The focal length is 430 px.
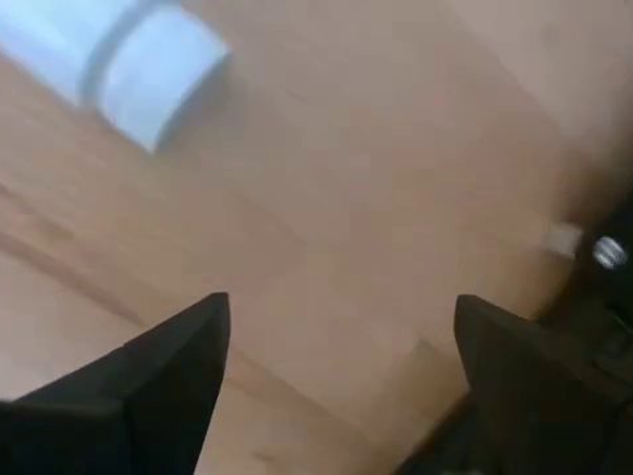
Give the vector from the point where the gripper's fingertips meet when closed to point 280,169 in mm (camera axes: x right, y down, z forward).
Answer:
(-21, -42, 36)

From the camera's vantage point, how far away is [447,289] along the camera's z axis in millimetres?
164

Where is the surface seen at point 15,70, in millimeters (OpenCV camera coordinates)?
(-93, -52, 129)

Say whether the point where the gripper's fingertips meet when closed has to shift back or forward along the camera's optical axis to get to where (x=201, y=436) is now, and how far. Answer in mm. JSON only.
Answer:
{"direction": "back", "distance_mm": 26}

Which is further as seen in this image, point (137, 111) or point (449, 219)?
point (449, 219)

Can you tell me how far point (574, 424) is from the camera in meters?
0.067

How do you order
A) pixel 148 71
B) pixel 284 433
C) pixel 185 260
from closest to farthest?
pixel 148 71, pixel 185 260, pixel 284 433

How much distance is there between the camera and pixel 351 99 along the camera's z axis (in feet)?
0.471

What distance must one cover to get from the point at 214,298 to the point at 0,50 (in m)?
0.107

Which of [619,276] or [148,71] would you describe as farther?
[619,276]

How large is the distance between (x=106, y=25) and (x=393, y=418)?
172 millimetres

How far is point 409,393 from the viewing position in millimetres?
171

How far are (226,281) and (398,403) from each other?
0.085 meters

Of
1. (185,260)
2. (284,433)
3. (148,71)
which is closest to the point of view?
(148,71)

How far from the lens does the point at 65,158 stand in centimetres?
13.6

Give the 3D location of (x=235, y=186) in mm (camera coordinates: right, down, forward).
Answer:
(-28, -17, 145)

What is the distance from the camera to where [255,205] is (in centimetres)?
14.7

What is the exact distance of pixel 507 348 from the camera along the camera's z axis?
8.4 cm

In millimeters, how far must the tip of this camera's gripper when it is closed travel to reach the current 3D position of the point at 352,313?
53

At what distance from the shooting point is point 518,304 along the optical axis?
16.8 cm

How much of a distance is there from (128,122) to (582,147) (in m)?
0.158

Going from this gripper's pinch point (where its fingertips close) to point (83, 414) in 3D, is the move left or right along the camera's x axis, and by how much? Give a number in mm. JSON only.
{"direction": "left", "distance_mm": 34}

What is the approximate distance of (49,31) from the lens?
123 millimetres

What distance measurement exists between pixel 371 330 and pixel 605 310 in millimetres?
86

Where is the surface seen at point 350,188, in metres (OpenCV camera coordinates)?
(0.012, -0.017, 0.150)

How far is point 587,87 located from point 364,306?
4.40 inches
